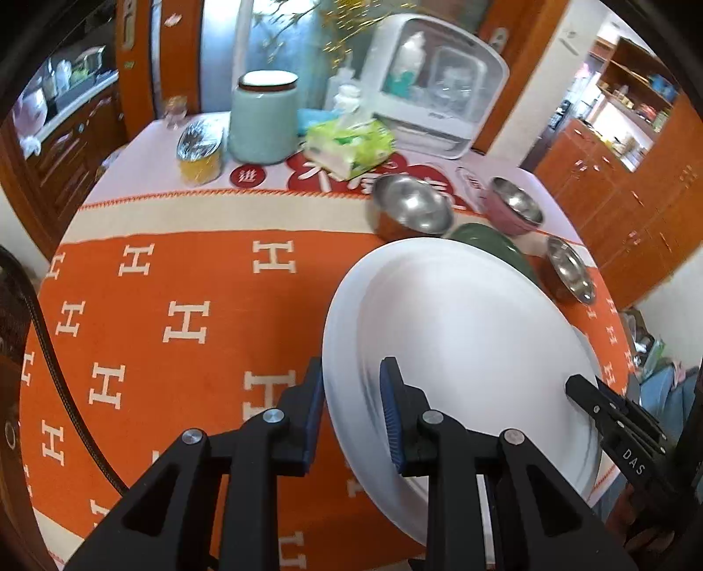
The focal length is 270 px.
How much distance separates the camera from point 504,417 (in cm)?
14.9

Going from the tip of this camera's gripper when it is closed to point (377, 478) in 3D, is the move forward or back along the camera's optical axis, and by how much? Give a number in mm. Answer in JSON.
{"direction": "back", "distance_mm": 46}

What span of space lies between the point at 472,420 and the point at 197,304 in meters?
0.257

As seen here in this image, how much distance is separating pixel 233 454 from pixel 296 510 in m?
0.166

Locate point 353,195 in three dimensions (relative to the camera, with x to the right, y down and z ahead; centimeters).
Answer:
(0.6, -14.8, 37.4)

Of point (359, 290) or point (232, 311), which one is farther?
point (232, 311)

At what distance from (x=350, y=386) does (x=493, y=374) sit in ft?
0.384

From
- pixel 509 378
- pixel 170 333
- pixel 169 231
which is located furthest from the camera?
pixel 169 231

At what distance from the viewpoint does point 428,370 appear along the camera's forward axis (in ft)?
0.509

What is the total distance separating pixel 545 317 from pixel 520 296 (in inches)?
1.19

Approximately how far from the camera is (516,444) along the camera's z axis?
6.2cm

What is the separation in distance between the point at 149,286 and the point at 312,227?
20.5cm

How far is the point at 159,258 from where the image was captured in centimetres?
25.1

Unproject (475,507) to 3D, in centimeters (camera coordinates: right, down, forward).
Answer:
(2.8, 4.8, 4.3)

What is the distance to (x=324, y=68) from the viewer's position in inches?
16.87

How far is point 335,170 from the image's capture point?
385mm

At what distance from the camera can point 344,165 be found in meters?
0.371

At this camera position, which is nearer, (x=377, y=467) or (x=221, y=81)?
(x=377, y=467)

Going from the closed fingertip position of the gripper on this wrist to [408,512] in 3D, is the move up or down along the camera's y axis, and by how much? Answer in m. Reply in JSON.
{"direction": "down", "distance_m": 0.043}

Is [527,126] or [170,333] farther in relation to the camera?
[527,126]

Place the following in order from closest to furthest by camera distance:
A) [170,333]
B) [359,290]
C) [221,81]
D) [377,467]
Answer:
1. [377,467]
2. [359,290]
3. [170,333]
4. [221,81]

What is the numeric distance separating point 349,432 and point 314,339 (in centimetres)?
15.7

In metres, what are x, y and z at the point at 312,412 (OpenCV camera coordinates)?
(-0.012, 0.038, 0.084)

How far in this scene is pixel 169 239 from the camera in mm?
267

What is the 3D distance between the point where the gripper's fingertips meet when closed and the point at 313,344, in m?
0.124

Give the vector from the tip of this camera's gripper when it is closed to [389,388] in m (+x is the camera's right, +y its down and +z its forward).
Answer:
(0.015, -0.001, -0.035)

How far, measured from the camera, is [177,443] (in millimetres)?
60
